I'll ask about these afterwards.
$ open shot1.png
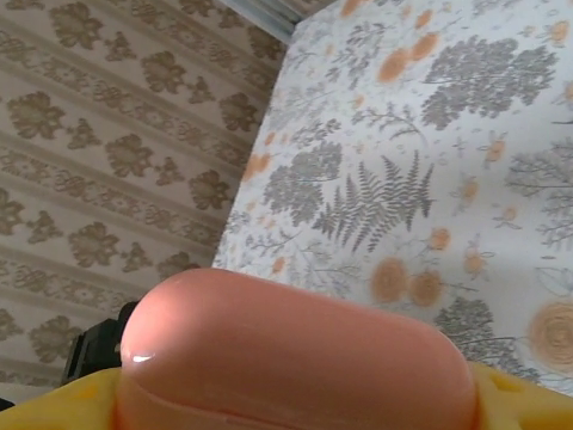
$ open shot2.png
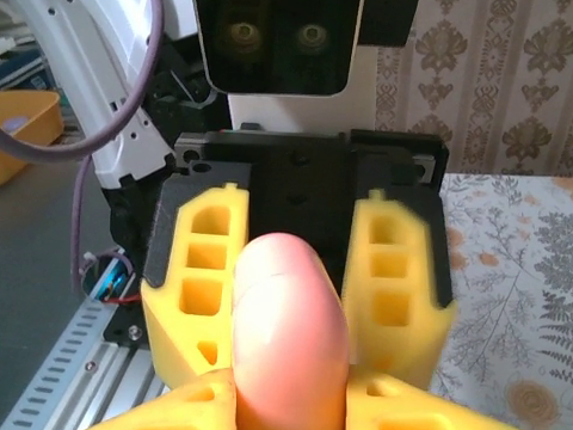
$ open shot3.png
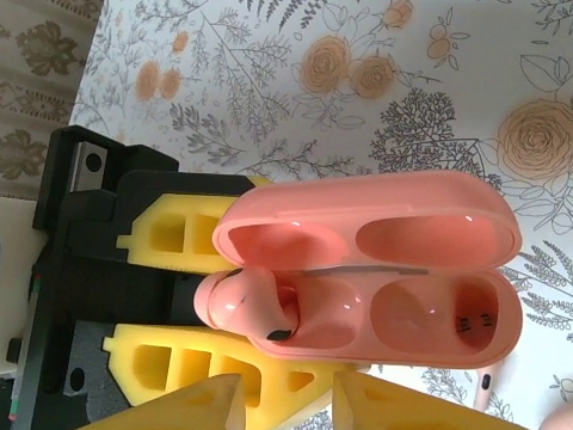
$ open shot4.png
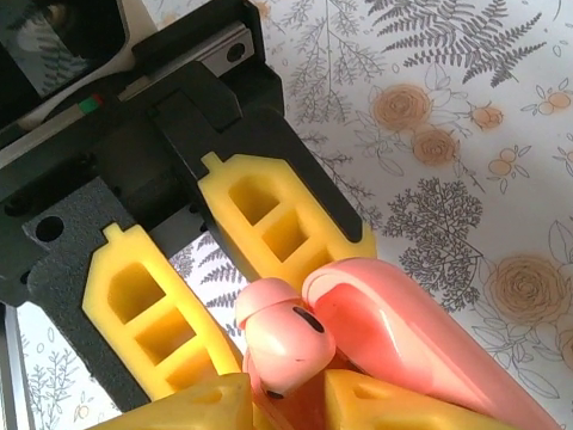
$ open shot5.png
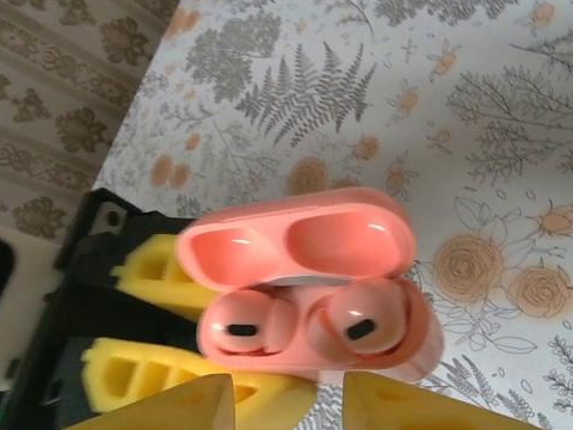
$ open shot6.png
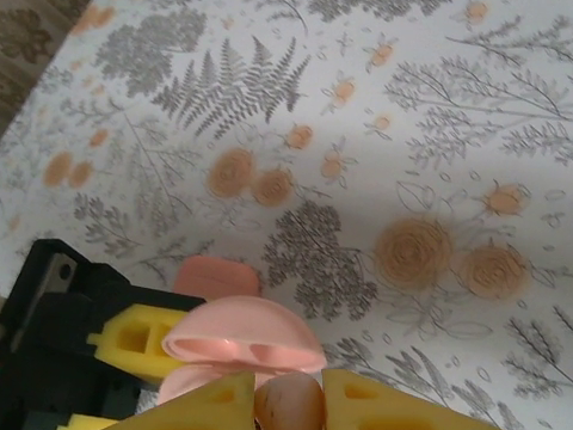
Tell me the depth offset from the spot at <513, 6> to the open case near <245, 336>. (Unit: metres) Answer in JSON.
{"value_m": -0.156}
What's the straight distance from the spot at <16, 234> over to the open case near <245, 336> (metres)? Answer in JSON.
{"value_m": 0.402}
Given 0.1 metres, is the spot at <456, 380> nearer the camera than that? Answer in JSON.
{"value": false}
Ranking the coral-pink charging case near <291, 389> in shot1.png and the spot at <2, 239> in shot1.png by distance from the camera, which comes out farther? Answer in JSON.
{"value": "spot at <2, 239> in shot1.png"}
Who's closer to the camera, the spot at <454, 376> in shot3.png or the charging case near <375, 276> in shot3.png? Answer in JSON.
{"value": "charging case near <375, 276> in shot3.png"}
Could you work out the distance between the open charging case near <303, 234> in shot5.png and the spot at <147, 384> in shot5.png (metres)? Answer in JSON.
{"value_m": 0.063}
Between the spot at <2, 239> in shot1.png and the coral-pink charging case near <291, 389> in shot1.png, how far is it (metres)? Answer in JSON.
{"value_m": 0.669}
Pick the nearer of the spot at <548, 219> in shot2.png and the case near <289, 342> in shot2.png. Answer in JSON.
{"value": "case near <289, 342> in shot2.png"}
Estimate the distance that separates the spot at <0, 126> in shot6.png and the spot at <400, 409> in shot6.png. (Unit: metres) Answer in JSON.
{"value_m": 0.673}
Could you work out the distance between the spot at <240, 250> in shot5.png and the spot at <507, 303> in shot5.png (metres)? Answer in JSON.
{"value_m": 0.193}
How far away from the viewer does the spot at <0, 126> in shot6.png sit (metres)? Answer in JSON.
{"value_m": 0.601}
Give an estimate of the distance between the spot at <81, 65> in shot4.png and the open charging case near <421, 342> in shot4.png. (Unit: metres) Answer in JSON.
{"value_m": 0.097}
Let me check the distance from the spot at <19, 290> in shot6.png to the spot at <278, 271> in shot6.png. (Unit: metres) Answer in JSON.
{"value_m": 0.152}
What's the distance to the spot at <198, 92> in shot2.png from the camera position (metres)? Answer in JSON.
{"value_m": 0.265}
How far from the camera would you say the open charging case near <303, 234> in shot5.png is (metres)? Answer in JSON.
{"value_m": 0.107}
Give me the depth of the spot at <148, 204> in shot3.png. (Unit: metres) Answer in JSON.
{"value_m": 0.125}
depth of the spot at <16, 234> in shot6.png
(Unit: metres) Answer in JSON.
{"value_m": 0.442}
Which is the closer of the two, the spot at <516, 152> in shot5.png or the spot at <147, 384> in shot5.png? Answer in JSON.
{"value": "spot at <147, 384> in shot5.png"}
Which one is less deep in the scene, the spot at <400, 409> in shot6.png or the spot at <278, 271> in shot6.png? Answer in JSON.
{"value": "spot at <400, 409> in shot6.png"}
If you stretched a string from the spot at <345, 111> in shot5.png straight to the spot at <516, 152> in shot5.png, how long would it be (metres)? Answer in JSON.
{"value_m": 0.137}
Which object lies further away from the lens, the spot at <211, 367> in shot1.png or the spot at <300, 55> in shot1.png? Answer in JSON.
{"value": "spot at <300, 55> in shot1.png"}
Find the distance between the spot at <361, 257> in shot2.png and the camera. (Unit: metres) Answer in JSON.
{"value_m": 0.127}
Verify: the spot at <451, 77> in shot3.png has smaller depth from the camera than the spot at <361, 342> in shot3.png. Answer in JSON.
{"value": false}
